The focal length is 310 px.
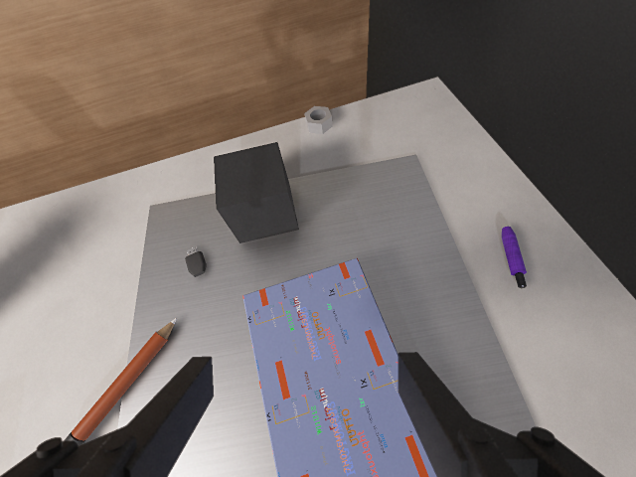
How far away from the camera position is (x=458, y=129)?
308 millimetres

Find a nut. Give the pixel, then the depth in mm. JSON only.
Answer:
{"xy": [318, 114], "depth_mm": 329}

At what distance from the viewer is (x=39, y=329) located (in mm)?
248

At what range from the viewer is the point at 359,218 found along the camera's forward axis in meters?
0.266

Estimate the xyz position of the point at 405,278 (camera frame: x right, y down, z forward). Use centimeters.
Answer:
(6.7, 3.1, 23.5)

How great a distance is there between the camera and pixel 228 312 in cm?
23.6

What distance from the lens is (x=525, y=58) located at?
1.537 meters

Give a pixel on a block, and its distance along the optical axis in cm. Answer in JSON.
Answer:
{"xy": [254, 193], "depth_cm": 22.3}

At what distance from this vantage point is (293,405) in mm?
176

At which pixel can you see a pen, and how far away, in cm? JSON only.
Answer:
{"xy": [119, 386], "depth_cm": 20.8}

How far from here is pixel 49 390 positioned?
224 millimetres

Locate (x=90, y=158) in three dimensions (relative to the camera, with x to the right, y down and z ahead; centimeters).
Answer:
(-40.7, -14.3, 55.1)

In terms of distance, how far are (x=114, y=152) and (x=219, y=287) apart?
1.523 ft

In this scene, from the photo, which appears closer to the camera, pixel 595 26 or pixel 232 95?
pixel 232 95

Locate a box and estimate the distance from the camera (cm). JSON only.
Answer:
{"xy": [331, 379], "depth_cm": 18.1}

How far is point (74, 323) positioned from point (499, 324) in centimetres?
32.5

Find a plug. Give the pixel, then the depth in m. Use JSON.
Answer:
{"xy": [195, 262], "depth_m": 0.253}

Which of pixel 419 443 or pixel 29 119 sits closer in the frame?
pixel 419 443

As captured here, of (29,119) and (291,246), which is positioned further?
(29,119)

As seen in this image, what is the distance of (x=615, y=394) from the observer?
0.617ft

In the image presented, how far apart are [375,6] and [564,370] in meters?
2.322

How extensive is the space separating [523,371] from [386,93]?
293 millimetres
